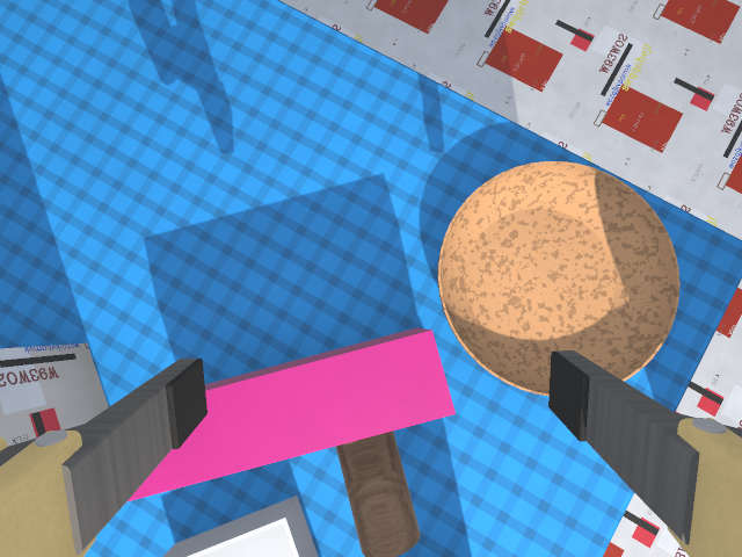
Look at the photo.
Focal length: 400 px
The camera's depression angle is 83°.
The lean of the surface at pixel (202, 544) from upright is 0°.
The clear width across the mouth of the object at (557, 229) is 115 millimetres.
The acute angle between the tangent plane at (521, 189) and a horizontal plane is 42°.
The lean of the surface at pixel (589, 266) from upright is 90°.
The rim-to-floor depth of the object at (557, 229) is 23 millimetres.
